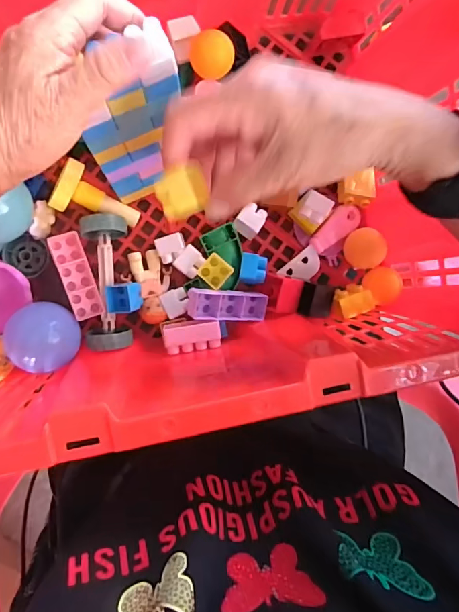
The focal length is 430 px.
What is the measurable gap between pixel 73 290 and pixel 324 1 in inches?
13.47

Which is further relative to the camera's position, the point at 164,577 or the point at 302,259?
the point at 302,259

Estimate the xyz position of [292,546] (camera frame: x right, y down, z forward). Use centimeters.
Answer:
(3.8, 14.5, 25.9)

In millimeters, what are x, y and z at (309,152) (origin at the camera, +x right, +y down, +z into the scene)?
(40, -78, 218)

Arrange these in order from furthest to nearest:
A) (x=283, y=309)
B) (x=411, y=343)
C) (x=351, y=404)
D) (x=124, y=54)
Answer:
(x=351, y=404) → (x=283, y=309) → (x=411, y=343) → (x=124, y=54)

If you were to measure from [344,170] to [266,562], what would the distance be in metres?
0.230

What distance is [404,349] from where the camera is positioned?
0.960 feet

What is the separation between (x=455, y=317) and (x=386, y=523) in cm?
19.2

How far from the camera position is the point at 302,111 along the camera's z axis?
21.0 centimetres

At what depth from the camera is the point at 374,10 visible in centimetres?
37.7

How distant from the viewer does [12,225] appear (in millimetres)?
336

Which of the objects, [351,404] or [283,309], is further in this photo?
[351,404]

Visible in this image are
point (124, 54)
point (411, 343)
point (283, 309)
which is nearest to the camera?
point (124, 54)

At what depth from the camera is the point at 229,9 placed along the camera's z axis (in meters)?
0.373

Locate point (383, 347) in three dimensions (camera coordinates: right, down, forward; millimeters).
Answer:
(110, 30, 306)

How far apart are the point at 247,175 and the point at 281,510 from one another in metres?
0.208

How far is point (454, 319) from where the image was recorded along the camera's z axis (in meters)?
0.371

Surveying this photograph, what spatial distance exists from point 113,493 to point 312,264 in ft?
0.875

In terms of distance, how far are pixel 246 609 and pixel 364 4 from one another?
46.5 centimetres

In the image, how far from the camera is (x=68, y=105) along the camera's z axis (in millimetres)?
216

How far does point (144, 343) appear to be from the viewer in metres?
0.396

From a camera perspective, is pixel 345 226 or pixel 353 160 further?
pixel 345 226

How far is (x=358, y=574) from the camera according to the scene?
0.222 meters
